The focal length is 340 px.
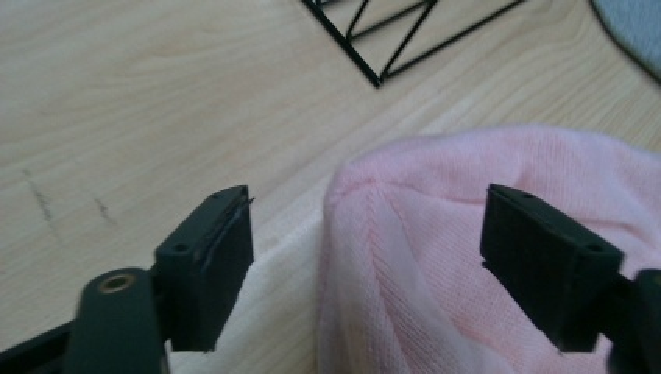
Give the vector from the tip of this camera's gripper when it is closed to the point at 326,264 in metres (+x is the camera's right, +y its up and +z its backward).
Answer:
(-0.012, -0.028, -0.043)

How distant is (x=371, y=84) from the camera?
191 millimetres

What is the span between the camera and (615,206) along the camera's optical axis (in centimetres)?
16.6

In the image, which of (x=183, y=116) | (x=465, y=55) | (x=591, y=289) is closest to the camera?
(x=591, y=289)

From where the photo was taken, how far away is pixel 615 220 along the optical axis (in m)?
0.17

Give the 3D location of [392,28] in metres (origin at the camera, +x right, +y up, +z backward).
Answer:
(0.037, 0.097, -0.206)

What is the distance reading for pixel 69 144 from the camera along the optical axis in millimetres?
166

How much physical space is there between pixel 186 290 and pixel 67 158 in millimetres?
144

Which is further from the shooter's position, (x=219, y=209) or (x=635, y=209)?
(x=635, y=209)

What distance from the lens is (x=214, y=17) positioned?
198 mm

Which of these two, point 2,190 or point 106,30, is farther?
point 106,30

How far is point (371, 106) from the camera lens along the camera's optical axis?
0.19 meters

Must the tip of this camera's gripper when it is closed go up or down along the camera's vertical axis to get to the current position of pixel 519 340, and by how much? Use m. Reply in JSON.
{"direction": "down", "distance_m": 0.058}

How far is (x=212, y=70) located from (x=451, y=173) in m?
0.14

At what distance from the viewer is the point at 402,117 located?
186mm

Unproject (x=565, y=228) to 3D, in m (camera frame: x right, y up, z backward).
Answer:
(0.051, -0.009, -0.073)

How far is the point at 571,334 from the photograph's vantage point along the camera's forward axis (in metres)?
0.07

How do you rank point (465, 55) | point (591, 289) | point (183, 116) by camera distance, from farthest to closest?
point (465, 55)
point (183, 116)
point (591, 289)

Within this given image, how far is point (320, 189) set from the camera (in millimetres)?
168

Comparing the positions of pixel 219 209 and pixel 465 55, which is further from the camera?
pixel 465 55

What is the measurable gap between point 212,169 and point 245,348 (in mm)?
84

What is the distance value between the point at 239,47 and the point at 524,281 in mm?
181

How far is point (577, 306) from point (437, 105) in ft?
0.46

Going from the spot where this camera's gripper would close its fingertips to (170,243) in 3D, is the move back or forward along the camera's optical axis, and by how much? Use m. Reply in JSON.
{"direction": "back", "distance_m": 0.046}

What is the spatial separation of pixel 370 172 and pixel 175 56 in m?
0.13

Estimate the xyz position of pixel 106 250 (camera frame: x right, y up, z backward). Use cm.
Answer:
(-10.1, -2.8, -15.1)

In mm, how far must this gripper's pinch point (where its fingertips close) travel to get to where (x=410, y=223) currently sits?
49
